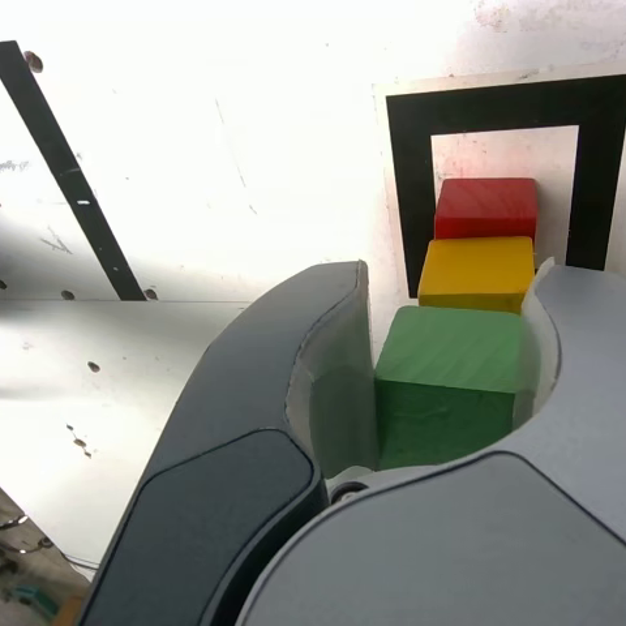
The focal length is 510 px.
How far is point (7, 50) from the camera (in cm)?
23.9
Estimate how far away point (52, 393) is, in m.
0.410
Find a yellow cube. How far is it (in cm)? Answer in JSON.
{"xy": [487, 273], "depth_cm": 18.6}
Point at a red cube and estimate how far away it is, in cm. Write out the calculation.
Pixel: (475, 208)
Edge pixels: (437, 207), (536, 210)
Size in pixels = sqrt((536 - 437)^2 + (210 - 207)^2) = 99 px
Physical size ≈ 4.0 cm
Distance from the camera = focal length * physical size / size in pixels = 510 * 4.0 / 99 = 20.6 cm
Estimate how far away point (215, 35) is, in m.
0.217
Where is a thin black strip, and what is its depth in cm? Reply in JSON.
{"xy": [9, 64], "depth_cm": 24.4}
